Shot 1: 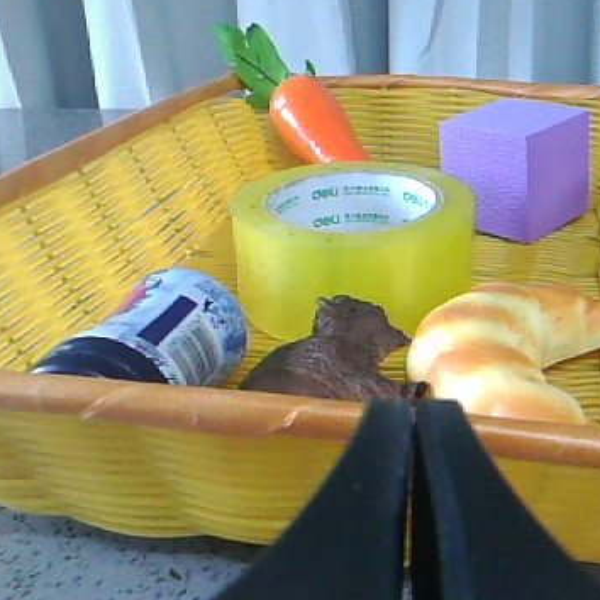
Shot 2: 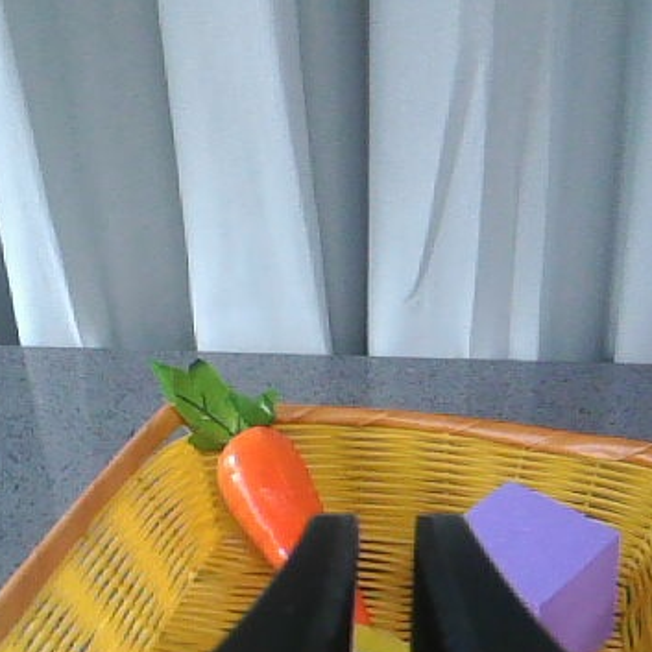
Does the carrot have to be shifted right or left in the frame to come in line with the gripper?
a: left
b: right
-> b: right
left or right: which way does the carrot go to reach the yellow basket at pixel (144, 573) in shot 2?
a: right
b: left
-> b: left
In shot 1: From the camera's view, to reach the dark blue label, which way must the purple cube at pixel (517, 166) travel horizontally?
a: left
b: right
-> a: left
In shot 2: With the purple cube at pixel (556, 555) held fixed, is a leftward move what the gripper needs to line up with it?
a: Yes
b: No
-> b: No
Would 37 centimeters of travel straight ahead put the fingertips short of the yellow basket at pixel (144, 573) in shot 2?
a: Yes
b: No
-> b: No
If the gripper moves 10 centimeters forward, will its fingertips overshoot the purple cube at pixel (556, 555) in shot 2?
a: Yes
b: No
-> b: No
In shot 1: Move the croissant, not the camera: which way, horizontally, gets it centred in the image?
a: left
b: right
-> a: left
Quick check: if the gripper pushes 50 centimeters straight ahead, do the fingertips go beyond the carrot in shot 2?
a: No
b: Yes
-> b: Yes
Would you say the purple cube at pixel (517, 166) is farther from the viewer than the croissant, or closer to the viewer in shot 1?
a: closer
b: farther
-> b: farther
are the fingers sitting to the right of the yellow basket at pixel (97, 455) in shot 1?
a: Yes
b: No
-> a: Yes
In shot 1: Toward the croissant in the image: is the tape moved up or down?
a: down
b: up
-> a: down
